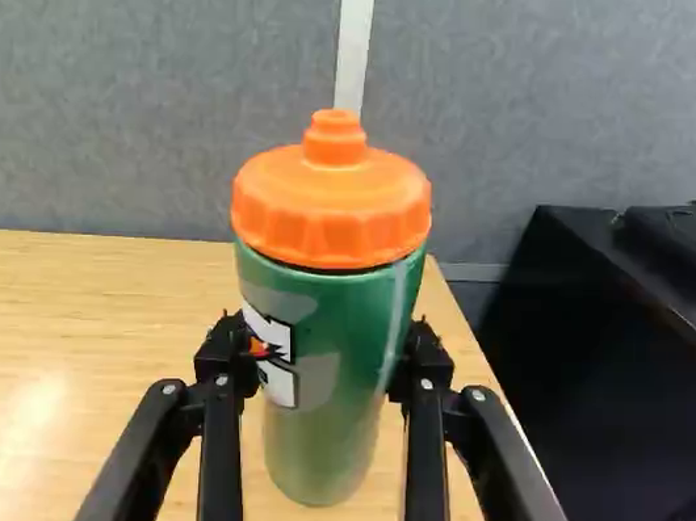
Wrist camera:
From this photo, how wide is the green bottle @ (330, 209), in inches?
About 2.4 in.
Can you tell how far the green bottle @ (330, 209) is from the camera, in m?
About 0.086 m.
